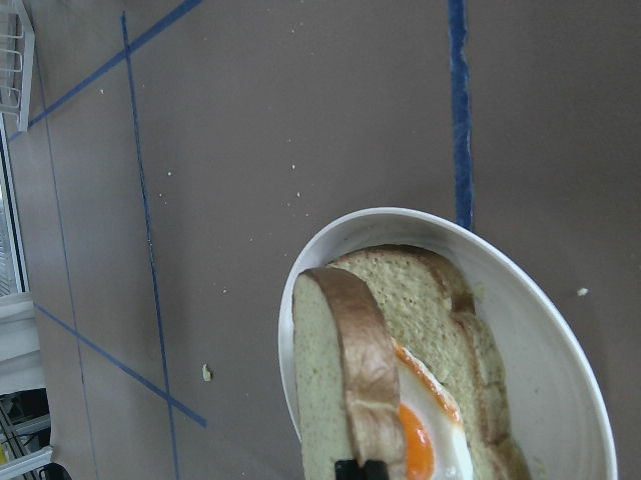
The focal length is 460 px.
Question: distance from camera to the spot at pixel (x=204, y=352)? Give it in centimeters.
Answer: Measured from the camera, the spot at pixel (x=204, y=352) is 46.0 cm away.

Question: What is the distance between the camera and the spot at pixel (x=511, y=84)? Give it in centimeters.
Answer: The z-distance from the camera to the spot at pixel (x=511, y=84) is 19.9 cm.

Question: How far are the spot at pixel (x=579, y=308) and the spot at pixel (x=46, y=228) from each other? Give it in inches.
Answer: The 3D distance between the spot at pixel (x=579, y=308) and the spot at pixel (x=46, y=228) comes to 38.5 in.

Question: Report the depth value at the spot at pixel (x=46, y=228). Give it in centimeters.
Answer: The range from the camera to the spot at pixel (x=46, y=228) is 91.8 cm.

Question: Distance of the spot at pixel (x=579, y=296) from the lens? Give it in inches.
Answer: The distance from the camera to the spot at pixel (x=579, y=296) is 7.5 in.

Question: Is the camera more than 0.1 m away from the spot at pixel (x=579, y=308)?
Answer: yep

